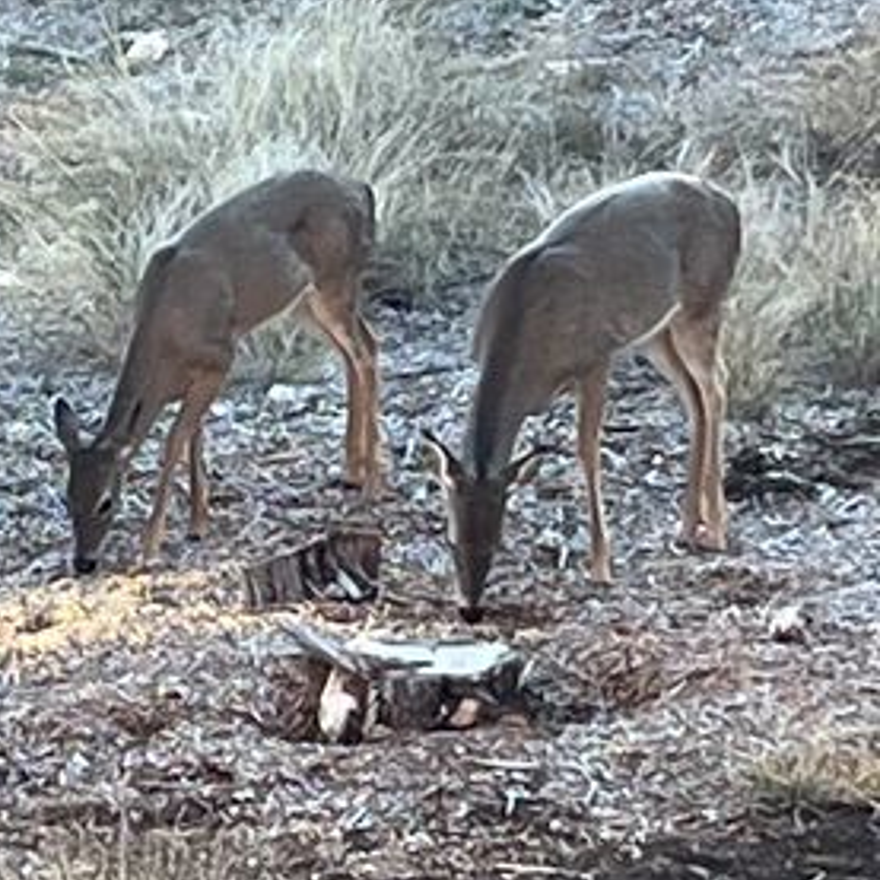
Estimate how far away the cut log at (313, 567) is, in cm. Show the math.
Opposite edges: (243, 572), (382, 561)
Physical span ≈ 38.7 cm
Apparent span = √((382 − 243)² + (572 − 561)²) = 139 px
Focal length ≈ 3440 px
Depth = focal length × physical span / apparent span = 3440 × 38.7 / 139 = 957.8 cm
